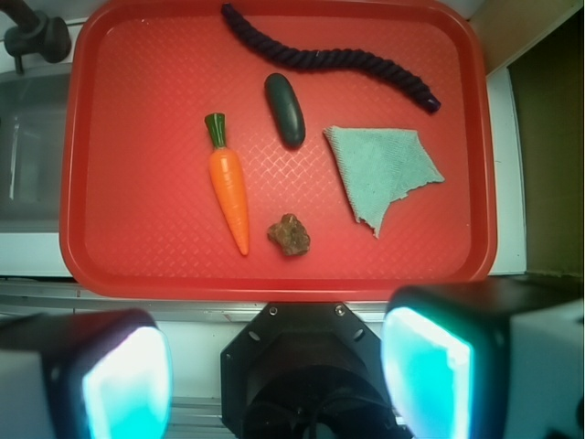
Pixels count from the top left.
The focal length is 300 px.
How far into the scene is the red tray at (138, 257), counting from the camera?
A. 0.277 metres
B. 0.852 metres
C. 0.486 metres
A
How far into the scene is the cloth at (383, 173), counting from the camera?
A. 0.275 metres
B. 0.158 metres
A
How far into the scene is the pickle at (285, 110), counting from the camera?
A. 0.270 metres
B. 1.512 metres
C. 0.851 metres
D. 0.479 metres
A
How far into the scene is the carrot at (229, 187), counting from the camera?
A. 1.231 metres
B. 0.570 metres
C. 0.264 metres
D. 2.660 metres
C
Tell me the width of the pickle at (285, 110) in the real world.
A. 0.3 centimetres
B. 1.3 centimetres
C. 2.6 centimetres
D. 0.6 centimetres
C
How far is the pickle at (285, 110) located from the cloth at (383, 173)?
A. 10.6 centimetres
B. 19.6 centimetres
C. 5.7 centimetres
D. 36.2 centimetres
A
